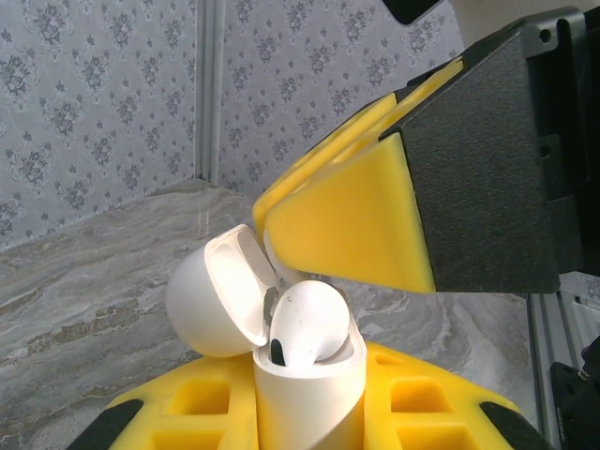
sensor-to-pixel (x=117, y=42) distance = 60.1 cm.
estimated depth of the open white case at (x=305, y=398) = 5.9 cm.
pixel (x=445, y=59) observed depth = 54.6 cm.
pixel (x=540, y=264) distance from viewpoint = 7.1 cm.
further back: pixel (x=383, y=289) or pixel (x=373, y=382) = Pixel (x=383, y=289).
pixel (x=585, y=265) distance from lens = 7.9 cm.
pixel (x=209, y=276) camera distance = 6.5 cm.
